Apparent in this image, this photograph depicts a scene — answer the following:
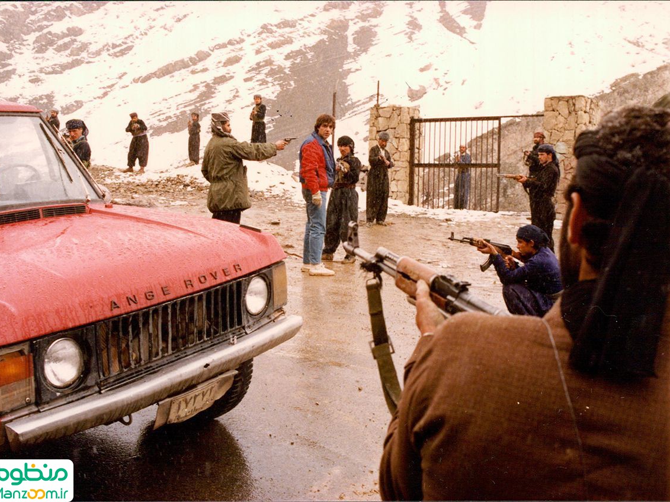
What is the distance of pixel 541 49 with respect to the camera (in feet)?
16.0

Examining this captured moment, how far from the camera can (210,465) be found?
9.85 ft

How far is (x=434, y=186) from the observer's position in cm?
1404

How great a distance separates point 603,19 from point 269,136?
12.4 feet

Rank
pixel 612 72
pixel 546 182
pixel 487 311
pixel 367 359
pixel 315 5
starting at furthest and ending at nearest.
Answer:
pixel 612 72, pixel 546 182, pixel 367 359, pixel 315 5, pixel 487 311

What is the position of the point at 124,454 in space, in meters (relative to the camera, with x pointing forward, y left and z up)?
(3.08, 1.04, -1.00)

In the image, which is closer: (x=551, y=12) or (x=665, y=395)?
(x=665, y=395)

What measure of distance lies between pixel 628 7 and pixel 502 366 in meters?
1.89

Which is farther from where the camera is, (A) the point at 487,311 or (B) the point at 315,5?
(B) the point at 315,5

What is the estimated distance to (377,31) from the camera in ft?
16.6

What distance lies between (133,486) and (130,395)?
680 millimetres

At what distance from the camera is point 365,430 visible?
340 cm

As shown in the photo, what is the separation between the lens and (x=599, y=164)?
3.55 ft

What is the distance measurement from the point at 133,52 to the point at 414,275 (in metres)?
3.45

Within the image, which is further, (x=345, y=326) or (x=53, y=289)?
(x=345, y=326)

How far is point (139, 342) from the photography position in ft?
8.19

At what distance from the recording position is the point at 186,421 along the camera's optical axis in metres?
3.32

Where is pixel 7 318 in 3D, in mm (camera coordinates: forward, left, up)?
(2073, 1081, -222)

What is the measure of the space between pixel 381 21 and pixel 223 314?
2.86 m

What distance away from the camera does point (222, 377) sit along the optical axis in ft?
9.19

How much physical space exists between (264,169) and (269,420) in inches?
400

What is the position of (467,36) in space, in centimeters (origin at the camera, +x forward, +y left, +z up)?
(492, -104, 168)

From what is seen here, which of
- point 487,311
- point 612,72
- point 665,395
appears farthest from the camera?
point 612,72
